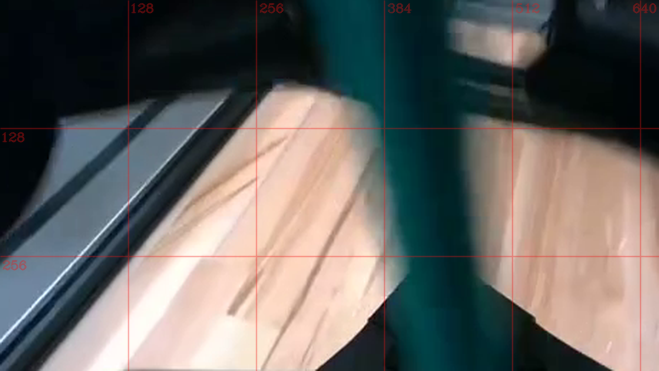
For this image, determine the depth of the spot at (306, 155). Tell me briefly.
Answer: It's about 0.439 m away.
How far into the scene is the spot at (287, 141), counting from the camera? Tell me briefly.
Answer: About 0.457 m.
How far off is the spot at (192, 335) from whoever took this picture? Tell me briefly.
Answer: I'd estimate 0.324 m.
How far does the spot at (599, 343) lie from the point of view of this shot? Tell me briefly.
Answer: Roughly 0.279 m from the viewpoint.
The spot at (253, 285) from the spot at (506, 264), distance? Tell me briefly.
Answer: 0.188 m
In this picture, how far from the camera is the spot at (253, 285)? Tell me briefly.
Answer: Roughly 0.346 m.
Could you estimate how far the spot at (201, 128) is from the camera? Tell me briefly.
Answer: Around 0.457 m.
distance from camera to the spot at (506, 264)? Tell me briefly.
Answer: Roughly 0.329 m.
